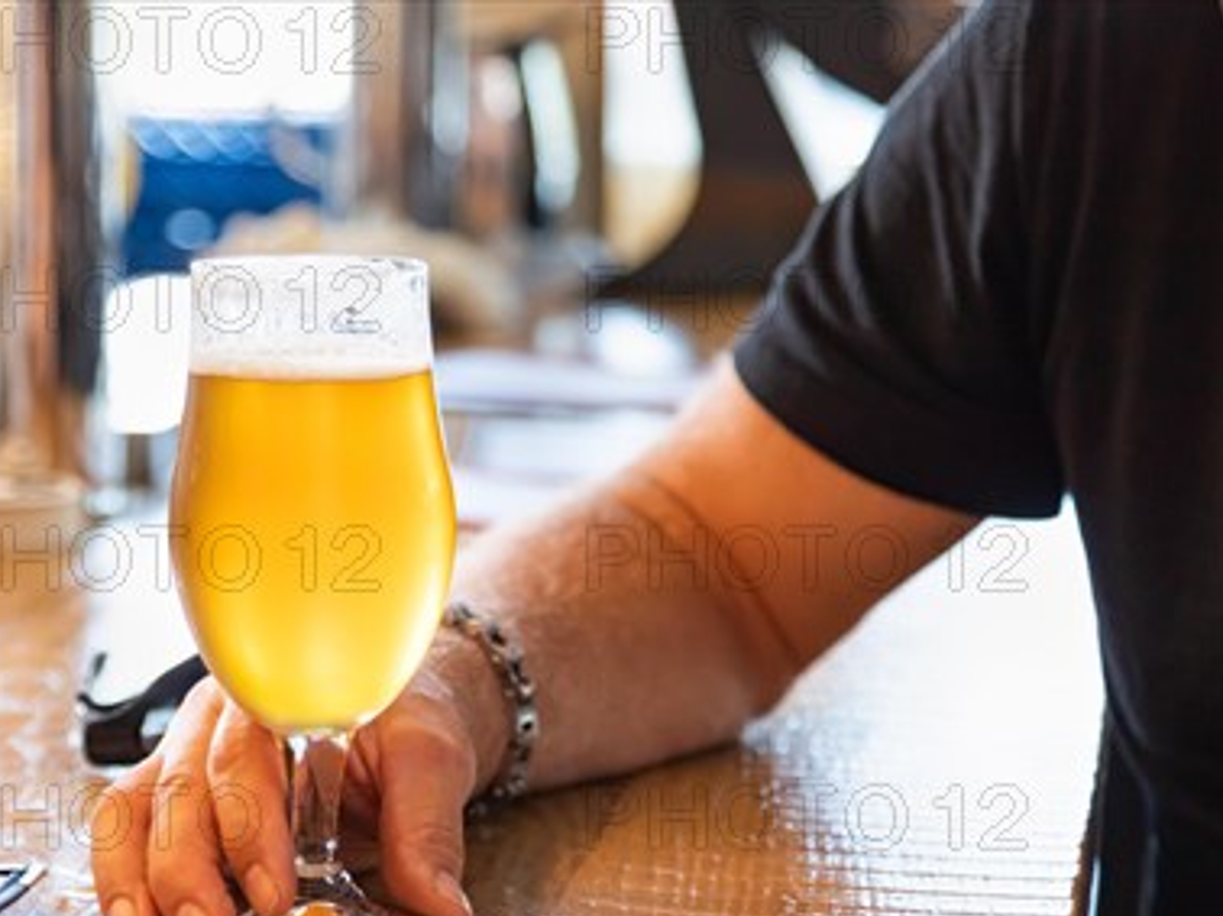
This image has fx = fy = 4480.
**Question:** How far is the beaded bracelet at 512,694 away from the glass of beer at 315,542? Round it.
**Answer:** around 0.2 m

**Question:** How far is the point at 833,852 away from the point at 244,322? Round it.
**Answer:** around 0.3 m

**Question:** Give me the depth of the beaded bracelet. Round it.
**Answer:** around 1.4 m

**Question:** Depth reading at the point at 778,558? Round it.
**Answer:** around 1.6 m

**Question:** Which one is closer up, the point at 829,451 or the point at 833,852?
**Answer:** the point at 833,852

**Question:** quick q: the glass of beer at 315,542 under 0.9 m from the cam?
**Answer:** no

**Question:** How far from the camera would you say the point at 244,322 is? Round it.
**Answer:** around 1.2 m

